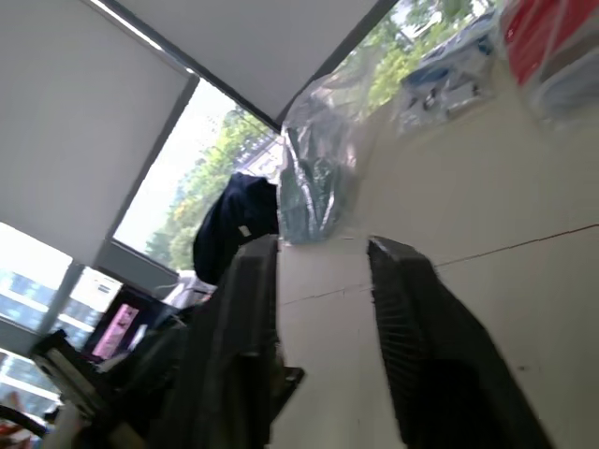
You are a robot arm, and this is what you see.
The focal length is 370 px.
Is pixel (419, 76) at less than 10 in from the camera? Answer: No
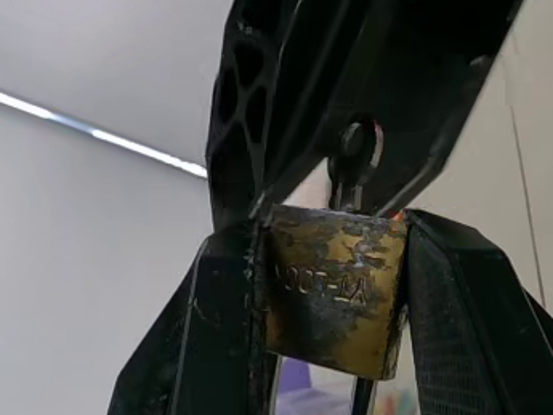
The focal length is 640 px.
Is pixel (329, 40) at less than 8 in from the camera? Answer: Yes
